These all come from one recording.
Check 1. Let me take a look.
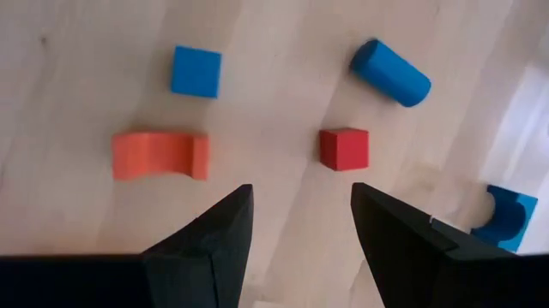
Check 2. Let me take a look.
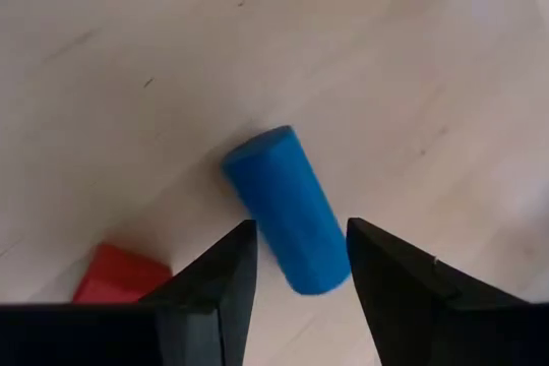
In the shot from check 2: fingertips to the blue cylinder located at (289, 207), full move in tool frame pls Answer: 3 millimeters left; 5 millimeters up; 14 millimeters forward.
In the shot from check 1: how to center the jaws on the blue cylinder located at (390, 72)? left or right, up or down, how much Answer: 81 millimeters right; 40 millimeters up.
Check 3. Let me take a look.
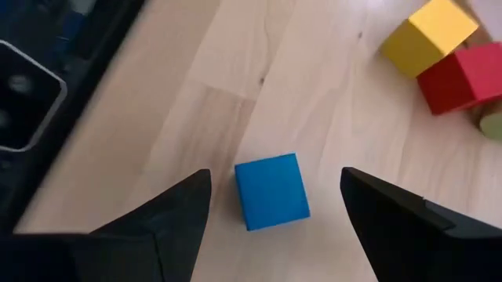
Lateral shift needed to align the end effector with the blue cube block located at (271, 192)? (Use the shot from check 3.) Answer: 2 millimeters left.
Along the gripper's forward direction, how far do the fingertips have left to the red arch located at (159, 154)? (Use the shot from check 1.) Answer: 88 millimeters.
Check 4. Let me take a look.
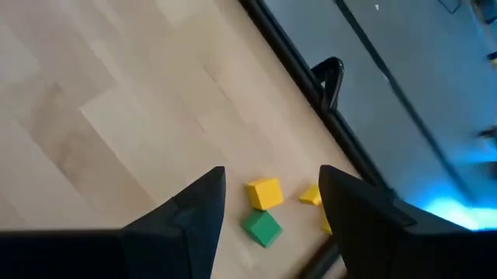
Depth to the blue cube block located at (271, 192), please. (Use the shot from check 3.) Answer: 111 millimeters.
